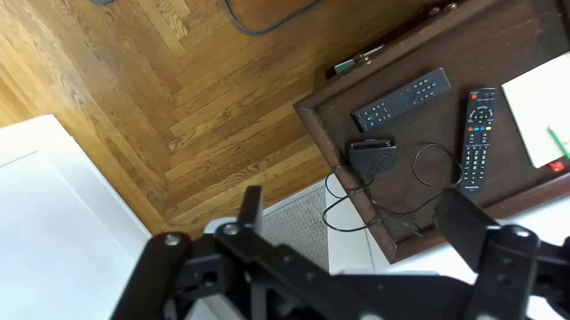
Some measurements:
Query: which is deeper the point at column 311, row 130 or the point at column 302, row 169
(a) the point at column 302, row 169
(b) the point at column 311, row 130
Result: (a) the point at column 302, row 169
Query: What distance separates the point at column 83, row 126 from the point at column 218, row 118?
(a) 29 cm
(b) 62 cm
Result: (b) 62 cm
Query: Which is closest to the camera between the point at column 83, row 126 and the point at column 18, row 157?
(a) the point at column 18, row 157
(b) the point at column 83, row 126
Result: (a) the point at column 18, row 157
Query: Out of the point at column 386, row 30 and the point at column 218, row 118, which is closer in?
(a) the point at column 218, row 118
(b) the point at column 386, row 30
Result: (b) the point at column 386, row 30
